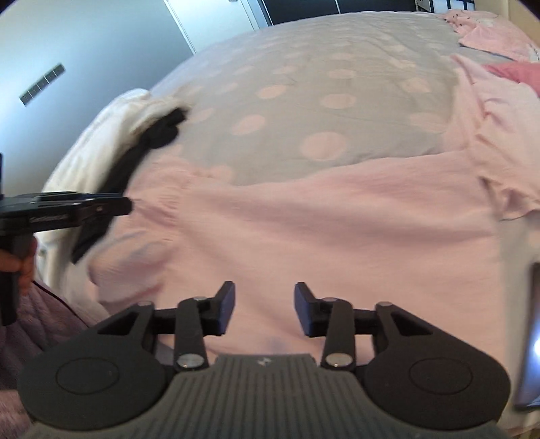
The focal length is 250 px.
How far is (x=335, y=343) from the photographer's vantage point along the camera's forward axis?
2.53 inches

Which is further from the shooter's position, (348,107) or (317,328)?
(348,107)

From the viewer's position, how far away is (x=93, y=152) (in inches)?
18.45

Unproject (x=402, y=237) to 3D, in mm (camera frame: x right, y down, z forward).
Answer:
(127, 9, 211)

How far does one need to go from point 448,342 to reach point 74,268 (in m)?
0.580

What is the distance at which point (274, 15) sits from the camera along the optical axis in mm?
1804

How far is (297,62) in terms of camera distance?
0.617 m

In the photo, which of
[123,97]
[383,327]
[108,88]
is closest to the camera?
[383,327]

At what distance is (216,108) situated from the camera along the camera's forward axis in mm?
570

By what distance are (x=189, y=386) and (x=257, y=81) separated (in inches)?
27.65

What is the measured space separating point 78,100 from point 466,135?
2180 millimetres

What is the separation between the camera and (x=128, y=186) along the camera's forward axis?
486mm

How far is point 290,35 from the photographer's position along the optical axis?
90.2 cm

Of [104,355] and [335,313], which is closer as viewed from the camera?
[104,355]

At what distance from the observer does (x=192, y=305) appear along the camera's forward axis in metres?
0.087

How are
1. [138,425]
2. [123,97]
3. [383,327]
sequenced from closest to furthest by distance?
[138,425] < [383,327] < [123,97]

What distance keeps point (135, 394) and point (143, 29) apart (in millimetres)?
2770

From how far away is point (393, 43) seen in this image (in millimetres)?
561

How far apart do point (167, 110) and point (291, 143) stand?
1.236ft

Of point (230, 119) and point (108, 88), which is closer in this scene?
point (230, 119)

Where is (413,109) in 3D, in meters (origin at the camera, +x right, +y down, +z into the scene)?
(0.251, -0.201, 0.342)

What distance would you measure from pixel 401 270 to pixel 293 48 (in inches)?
33.83

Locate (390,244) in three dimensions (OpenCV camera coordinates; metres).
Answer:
(0.115, 0.016, 0.213)
